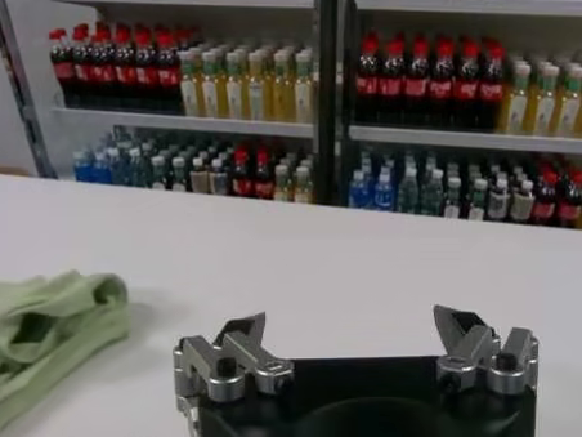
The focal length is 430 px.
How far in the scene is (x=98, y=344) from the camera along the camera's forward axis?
0.39 meters

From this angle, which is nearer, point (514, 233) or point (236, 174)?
point (514, 233)

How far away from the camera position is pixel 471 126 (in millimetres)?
1217

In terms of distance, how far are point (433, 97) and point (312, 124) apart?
367 mm

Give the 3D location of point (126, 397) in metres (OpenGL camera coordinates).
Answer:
(-0.125, -0.138, -0.343)

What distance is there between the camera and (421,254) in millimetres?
501

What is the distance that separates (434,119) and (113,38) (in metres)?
1.01

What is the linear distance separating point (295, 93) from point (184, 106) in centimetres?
36.6

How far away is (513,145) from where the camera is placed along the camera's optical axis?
3.820ft

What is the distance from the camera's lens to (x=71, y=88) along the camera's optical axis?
4.893ft

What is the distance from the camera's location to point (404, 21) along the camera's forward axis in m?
1.38

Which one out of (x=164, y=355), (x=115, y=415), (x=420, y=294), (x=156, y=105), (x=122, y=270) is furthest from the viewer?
(x=156, y=105)

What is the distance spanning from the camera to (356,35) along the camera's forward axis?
1201mm

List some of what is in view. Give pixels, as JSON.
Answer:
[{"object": "shirt", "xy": [9, 339]}]

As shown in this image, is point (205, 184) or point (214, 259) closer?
point (214, 259)

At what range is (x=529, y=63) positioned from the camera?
116.9 cm

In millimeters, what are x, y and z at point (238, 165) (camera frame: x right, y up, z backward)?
(-165, 172, -1434)

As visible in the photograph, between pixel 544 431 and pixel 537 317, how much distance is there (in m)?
0.13
